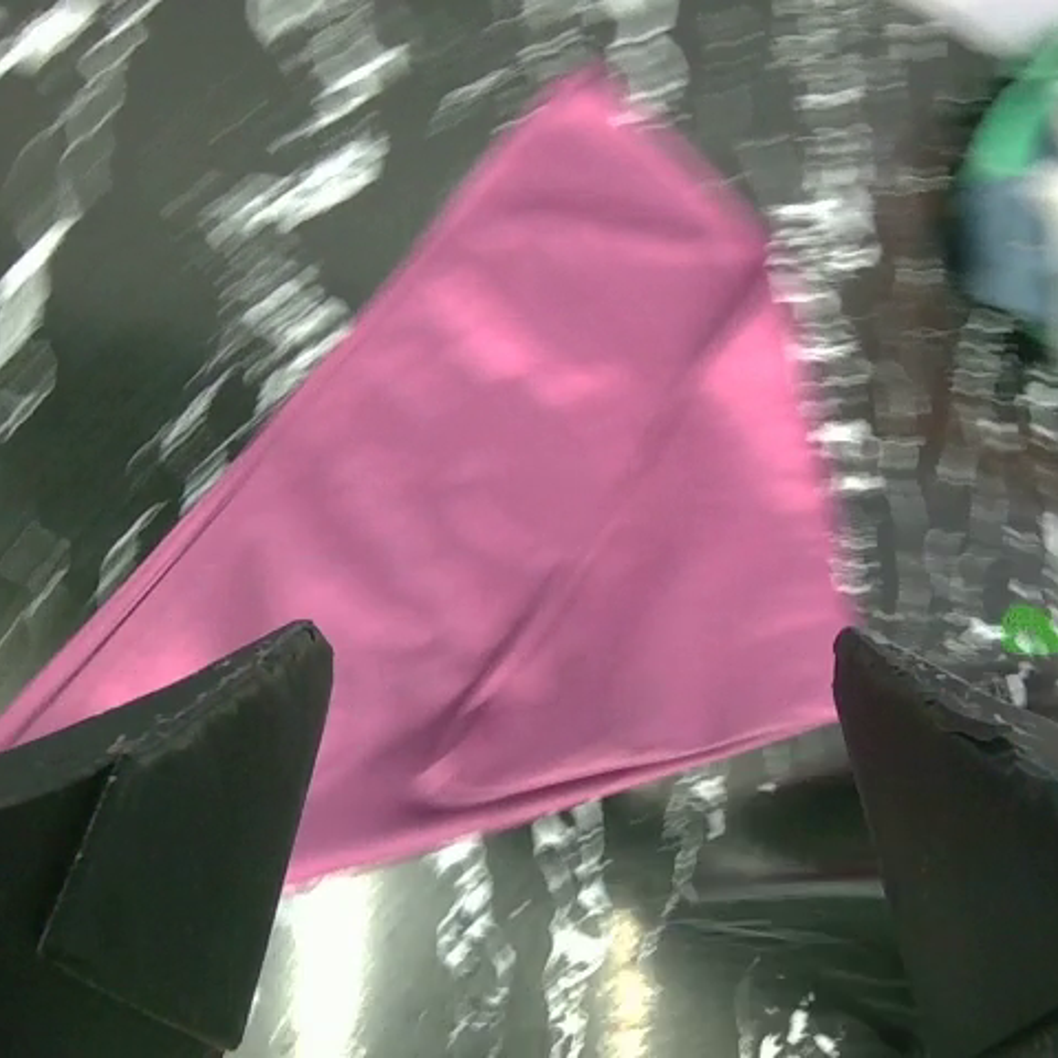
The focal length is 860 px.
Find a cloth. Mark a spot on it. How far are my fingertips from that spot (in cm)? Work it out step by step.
Where the fingertips would meet: at (587, 648), depth ≈ 14.9 cm
Cloth: at (538, 505), depth ≈ 37.3 cm
Ahead = object depth - fingertip depth = 37.3 - 14.9 = 22.4 cm
Right of the fingertips ≈ -2.4 cm
Down from the fingertips ≈ -3.3 cm
Total distance = sqrt(ahead^2 + right^2 + down^2) = sqrt(22.4^2 + (-2.4)^2 + (-3.3)^2) = 22.8 cm
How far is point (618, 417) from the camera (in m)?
0.399
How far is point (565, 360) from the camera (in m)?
0.390
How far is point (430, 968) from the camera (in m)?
0.325
